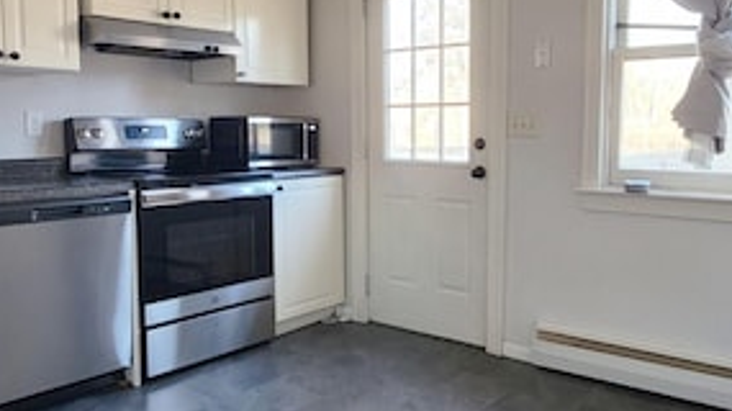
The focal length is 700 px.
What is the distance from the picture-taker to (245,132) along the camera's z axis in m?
3.71

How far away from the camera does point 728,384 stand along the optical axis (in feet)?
8.89

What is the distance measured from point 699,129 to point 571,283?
2.98 ft

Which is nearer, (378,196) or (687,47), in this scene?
(687,47)

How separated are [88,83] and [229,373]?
1577 mm

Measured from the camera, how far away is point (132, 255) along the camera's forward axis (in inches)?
121

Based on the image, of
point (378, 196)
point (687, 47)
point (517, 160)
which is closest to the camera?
point (687, 47)

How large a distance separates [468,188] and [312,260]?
97 centimetres

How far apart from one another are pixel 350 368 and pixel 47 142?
5.84 ft

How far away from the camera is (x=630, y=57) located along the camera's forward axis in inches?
116

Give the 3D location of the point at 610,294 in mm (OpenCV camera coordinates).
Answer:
(1092, 394, 3051)

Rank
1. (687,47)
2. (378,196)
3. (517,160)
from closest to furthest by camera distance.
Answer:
(687,47)
(517,160)
(378,196)

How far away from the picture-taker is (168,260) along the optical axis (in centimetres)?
323

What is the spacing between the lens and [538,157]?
10.6 feet

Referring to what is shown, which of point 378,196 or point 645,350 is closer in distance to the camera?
point 645,350

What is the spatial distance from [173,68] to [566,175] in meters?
2.17

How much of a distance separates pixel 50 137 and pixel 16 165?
0.21 metres

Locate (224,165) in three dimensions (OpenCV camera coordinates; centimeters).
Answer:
(-75, -22, 379)

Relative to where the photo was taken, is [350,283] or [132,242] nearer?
[132,242]

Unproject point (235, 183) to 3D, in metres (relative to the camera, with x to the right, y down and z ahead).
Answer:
(-0.63, -0.11, 3.42)

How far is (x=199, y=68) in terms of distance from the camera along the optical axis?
12.7 feet

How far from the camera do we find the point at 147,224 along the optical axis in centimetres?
313

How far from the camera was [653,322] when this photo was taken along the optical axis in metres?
2.93
